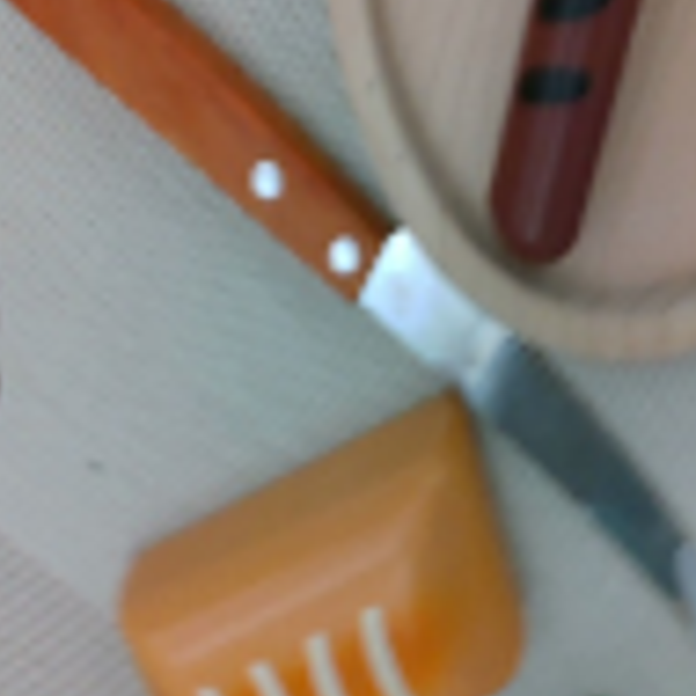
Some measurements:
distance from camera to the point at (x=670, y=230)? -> approximately 17.9 cm
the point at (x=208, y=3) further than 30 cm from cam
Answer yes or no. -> no
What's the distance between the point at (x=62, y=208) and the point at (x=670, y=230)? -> approximately 13.0 cm
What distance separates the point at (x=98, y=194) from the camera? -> approximately 20.0 cm
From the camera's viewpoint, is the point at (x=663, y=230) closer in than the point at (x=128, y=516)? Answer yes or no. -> yes
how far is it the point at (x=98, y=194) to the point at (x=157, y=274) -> approximately 1.8 cm
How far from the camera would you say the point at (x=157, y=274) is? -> approximately 20.4 cm
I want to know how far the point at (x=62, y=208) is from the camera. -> approximately 20.1 cm
